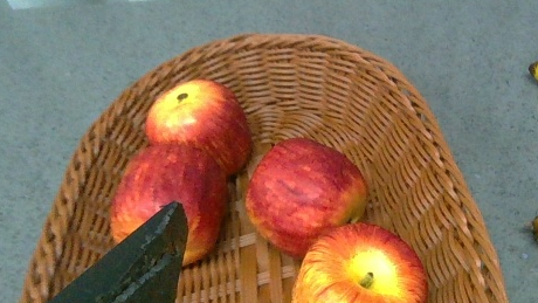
I need the distance from the fingertips to the apples. (Unit: inches) Leave out the unit.
5.1
